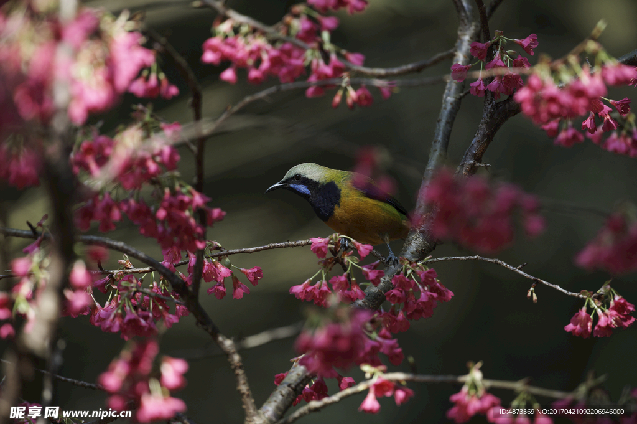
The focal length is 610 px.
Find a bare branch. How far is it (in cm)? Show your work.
Location: (506, 266)
Edge pixels: (427, 260), (585, 296)
Size in pixels = sqrt((585 - 427)**2 + (296 - 260)**2) = 162 px
Physical size ~ 11.3 cm
Distance = focal length * physical size / size in pixels = 610 * 11.3 / 162 = 42.5 cm
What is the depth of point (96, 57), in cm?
27.9
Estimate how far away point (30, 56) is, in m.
0.268
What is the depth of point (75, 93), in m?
0.270
